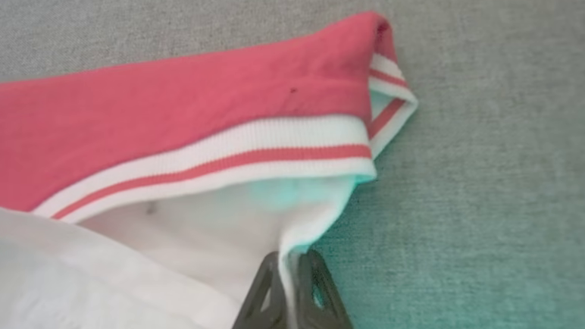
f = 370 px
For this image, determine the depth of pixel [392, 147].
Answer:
around 11.3 centimetres
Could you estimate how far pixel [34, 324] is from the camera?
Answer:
around 8.7 centimetres
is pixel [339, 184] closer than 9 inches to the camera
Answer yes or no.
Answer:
yes
